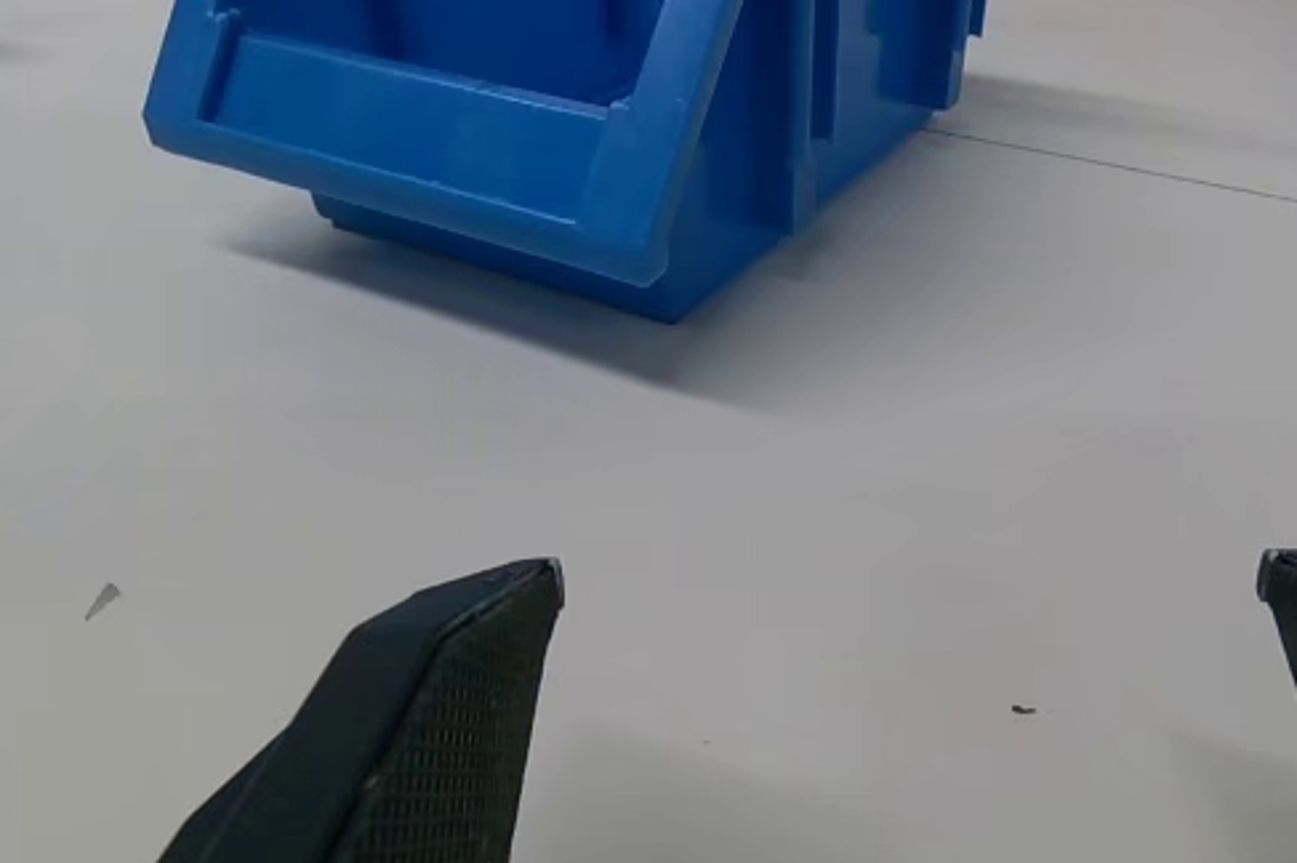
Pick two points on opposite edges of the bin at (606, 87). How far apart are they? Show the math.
Actual span ≈ 18.9 cm
Edges: (153, 87), (957, 87)
Span in pixels = 957 - 153 = 804 px
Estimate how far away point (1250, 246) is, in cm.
24.8
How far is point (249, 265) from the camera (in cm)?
23.2
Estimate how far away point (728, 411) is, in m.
0.194
